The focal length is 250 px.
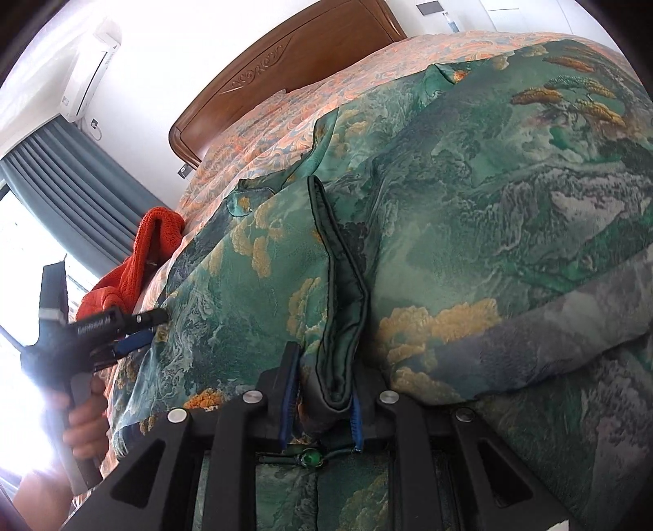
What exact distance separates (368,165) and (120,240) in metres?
2.117

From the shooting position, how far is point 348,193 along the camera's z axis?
5.32 inches

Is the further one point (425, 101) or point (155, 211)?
point (155, 211)

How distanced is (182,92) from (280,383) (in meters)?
1.996

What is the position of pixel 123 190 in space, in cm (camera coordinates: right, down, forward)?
(-172.0, -78.3, 158.7)

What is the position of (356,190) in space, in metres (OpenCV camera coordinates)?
(0.020, -0.050, 0.134)

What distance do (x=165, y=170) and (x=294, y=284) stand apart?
2.234m

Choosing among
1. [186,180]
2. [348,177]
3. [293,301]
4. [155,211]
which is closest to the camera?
[293,301]

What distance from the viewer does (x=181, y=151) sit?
4.884 ft

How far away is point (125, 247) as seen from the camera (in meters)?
1.526

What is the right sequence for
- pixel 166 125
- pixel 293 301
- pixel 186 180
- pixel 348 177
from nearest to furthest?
pixel 293 301 < pixel 348 177 < pixel 166 125 < pixel 186 180

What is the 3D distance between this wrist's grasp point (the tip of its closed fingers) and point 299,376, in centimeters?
3.8

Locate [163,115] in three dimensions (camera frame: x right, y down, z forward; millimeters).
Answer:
(-1179, -1239, 1303)

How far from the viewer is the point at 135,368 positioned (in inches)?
8.48

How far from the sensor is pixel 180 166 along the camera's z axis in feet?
5.455

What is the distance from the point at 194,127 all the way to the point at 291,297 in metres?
1.825

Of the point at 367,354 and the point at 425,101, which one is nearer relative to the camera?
the point at 367,354

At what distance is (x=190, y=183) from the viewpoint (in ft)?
4.110

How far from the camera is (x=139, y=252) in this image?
1.605ft

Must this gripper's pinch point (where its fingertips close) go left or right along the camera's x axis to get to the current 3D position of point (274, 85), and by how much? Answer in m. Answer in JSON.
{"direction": "left", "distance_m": 0.276}

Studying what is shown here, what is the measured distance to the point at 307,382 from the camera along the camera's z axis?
8.9cm

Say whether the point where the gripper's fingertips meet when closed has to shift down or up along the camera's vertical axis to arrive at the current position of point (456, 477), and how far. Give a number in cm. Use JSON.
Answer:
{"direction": "down", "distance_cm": 2.1}

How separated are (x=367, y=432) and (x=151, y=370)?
0.672 ft

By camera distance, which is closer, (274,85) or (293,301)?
(293,301)

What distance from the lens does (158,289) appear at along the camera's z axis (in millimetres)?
333

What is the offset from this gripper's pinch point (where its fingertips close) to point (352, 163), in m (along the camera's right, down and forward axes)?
(0.019, -0.114, 0.024)

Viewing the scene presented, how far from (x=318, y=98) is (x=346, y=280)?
82.1 cm
